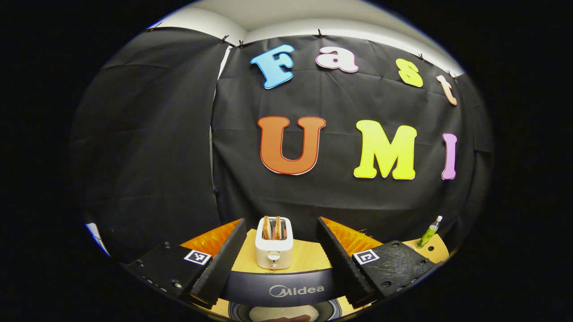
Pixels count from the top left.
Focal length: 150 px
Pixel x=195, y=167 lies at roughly 60.8 centimetres from the camera.
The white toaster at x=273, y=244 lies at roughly 36.4 centimetres from the camera.
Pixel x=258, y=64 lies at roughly 60.7 centimetres from the camera.
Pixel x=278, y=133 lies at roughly 63.5 centimetres from the camera.
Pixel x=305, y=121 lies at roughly 60.4 centimetres from the camera.
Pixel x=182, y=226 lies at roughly 53.8 centimetres from the camera.
